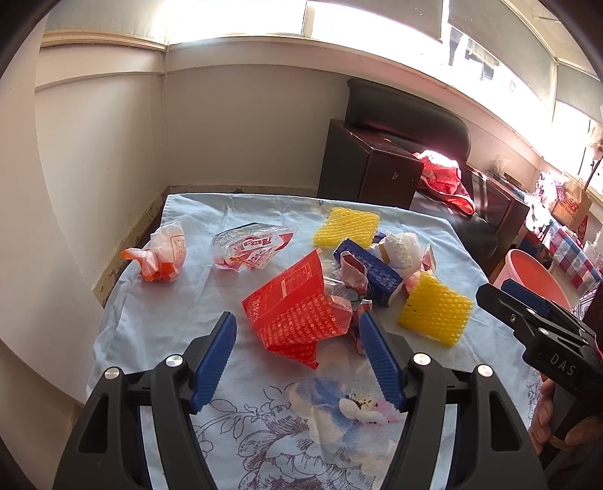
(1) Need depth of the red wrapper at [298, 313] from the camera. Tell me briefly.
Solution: About 15.6 cm from the camera.
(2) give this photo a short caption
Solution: crumpled wrappers on a cloth-covered table
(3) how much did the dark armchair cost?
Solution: can't tell from the photo
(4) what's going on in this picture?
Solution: a gripper with blue-padded fingers is held over a table with a light blue floral cloth, where crumpled wrappers and yellow netted pieces are scattered, with a dark armchair and windows behind.
